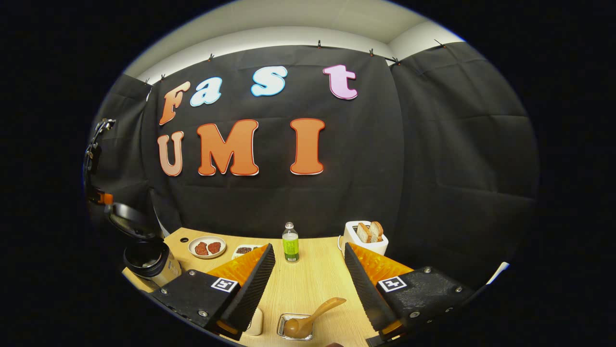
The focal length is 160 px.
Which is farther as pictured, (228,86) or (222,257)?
(228,86)

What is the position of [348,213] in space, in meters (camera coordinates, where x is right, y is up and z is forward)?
(0.215, -0.222, 0.810)

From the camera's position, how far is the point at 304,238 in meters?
0.808

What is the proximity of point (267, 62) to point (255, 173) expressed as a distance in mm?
764

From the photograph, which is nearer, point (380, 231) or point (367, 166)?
point (380, 231)

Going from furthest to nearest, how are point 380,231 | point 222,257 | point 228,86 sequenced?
point 228,86
point 222,257
point 380,231

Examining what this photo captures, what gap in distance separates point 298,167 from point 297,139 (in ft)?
0.528

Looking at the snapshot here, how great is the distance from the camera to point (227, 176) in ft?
2.376

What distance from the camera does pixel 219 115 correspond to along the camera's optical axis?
664 mm

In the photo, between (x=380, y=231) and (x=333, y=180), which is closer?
(x=380, y=231)

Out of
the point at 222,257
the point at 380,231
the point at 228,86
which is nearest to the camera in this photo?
the point at 380,231

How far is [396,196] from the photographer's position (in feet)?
2.653

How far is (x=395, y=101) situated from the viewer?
2.544ft

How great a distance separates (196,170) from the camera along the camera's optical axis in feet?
2.298

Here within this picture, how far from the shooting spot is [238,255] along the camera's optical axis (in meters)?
0.552

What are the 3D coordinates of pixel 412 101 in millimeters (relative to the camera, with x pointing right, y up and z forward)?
(653, 540, 697)

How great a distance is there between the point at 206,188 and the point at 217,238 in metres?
0.314

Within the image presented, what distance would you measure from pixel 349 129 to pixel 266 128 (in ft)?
1.387

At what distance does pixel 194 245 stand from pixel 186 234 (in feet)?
0.658

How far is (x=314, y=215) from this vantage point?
79.3cm

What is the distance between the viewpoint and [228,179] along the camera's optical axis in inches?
28.63

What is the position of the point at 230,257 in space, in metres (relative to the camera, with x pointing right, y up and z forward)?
(-0.353, -0.404, 0.541)

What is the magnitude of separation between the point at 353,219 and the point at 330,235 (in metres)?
0.167
